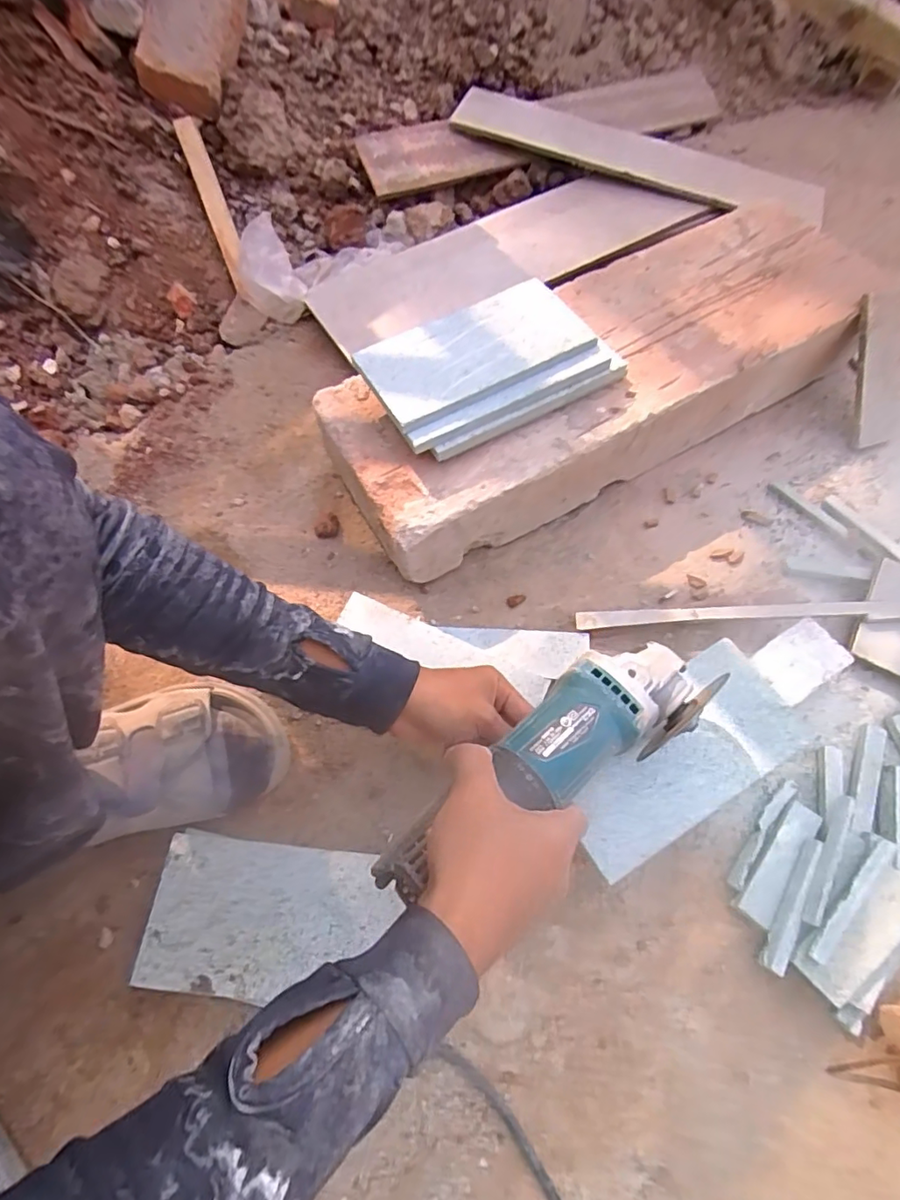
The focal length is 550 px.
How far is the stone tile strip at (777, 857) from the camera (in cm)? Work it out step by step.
Opposite edges: (806, 806), (749, 919)
Real size ≈ 9.8 cm
Size in the image = sqrt((806 - 749)^2 + (919 - 806)^2) = 127 px
Distance from the camera = focal length * real size / size in the image = 550 * 9.8 / 127 = 42.4 cm
